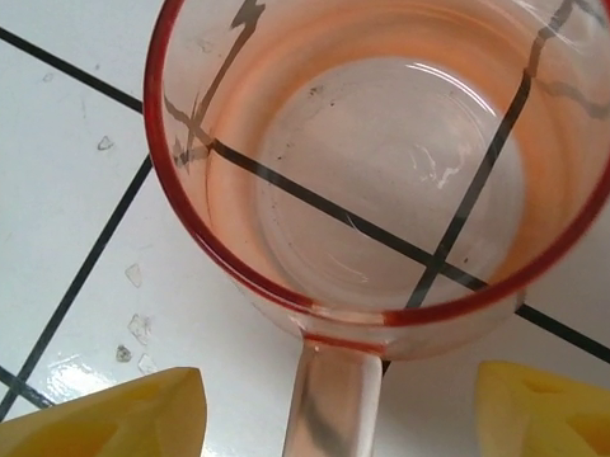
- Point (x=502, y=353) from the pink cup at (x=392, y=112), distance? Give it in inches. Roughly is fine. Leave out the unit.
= 3
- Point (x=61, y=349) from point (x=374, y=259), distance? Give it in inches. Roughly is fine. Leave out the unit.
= 4
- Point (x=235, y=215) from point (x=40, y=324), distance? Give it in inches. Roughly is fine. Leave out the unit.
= 3
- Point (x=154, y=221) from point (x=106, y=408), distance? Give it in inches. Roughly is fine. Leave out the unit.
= 4
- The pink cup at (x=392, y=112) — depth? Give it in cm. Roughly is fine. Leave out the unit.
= 16
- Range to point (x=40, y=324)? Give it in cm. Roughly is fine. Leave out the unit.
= 17
